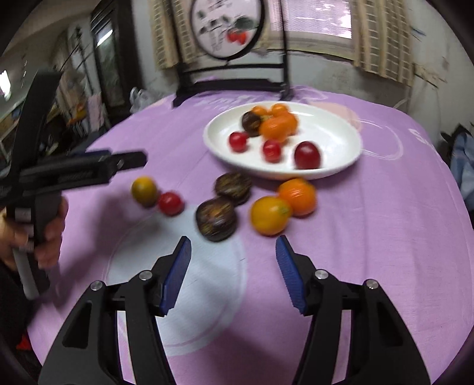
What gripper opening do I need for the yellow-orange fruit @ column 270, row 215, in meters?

About 0.037 meters across.

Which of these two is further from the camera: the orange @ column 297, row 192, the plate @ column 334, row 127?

The plate is more distant.

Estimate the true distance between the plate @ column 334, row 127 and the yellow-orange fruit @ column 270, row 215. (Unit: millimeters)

Estimated: 243 millimeters.

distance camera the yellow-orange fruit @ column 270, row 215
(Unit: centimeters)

Around 15.9 centimeters.

